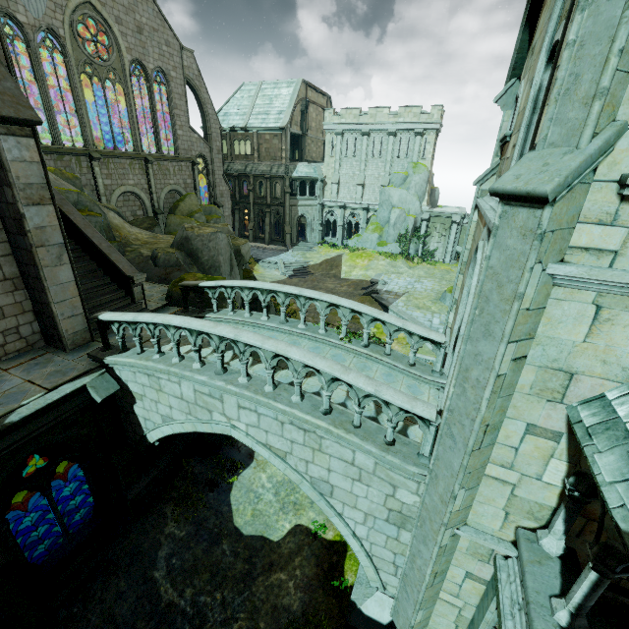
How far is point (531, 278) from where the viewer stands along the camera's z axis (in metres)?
3.54

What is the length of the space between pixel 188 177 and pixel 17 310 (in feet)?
91.5

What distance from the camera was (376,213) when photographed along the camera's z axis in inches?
1607

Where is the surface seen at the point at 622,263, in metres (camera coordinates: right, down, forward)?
(3.35, -0.55, 3.42)

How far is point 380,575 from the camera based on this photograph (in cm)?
747

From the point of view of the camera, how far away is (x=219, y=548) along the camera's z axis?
10328 millimetres

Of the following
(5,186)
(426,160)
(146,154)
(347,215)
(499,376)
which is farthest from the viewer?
(347,215)

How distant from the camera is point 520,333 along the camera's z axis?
153 inches

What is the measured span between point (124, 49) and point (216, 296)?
2694 centimetres

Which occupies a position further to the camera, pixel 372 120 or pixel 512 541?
pixel 372 120

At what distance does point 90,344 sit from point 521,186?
456 inches

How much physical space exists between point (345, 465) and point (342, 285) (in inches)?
1082

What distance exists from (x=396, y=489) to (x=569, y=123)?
20.8ft

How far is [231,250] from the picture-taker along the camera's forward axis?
739 inches

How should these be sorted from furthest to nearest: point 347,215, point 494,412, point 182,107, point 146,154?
point 347,215
point 182,107
point 146,154
point 494,412

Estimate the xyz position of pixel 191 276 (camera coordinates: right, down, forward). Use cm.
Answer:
(-530, -163, 1352)

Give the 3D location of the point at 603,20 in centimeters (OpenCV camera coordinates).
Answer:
(258, -263, 280)

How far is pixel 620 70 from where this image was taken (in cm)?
284

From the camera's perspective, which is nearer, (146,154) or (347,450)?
(347,450)

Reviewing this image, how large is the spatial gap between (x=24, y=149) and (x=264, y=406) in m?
8.40

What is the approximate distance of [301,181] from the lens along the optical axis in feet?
151

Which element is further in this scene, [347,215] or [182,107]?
[347,215]

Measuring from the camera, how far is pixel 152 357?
8148 millimetres
